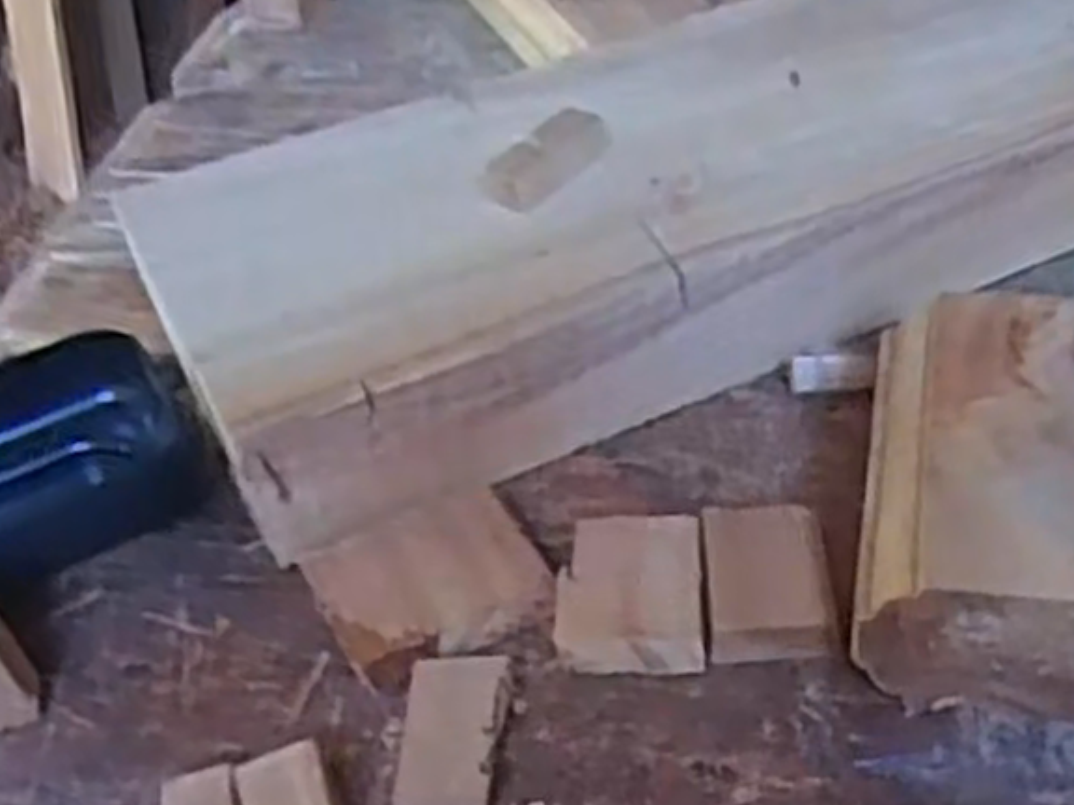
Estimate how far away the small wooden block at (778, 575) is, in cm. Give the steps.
Edge pixels: (767, 505), (767, 663)
Actual span ≈ 3.2 cm
Apparent span = 663 − 505 = 158 px
Focal length ≈ 1380 px
Depth = focal length × actual span ÷ apparent span = 1380 × 3.2 ÷ 158 = 27.9 cm
